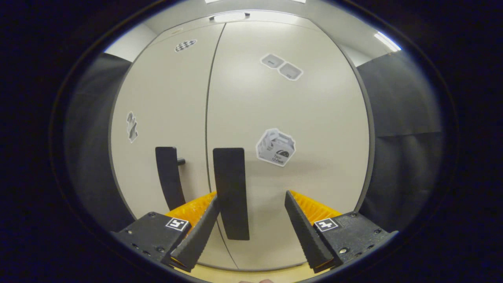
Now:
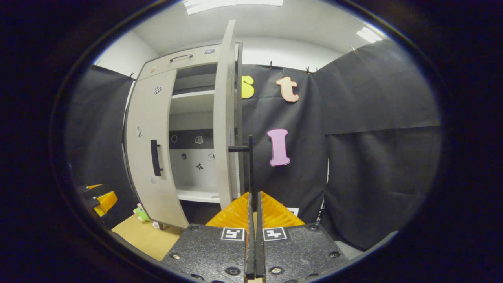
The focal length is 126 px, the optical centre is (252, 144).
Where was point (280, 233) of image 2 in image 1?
on the gripper
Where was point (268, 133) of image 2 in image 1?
hidden
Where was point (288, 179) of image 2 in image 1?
hidden
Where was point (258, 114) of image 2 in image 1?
hidden
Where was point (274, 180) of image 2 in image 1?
hidden
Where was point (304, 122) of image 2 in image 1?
hidden
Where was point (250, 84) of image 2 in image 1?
hidden
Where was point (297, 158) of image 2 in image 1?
hidden
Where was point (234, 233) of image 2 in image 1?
on the gripper
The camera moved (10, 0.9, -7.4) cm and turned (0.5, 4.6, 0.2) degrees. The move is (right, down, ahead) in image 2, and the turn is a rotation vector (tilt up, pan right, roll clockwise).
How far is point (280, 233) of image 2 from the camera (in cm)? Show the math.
Match in image 1: it moves with the camera, so can't triangulate
Estimated depth: about 5.5 cm
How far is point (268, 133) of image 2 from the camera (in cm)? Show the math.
Match in image 1: hidden, so can't triangulate
Estimated depth: about 34.2 cm
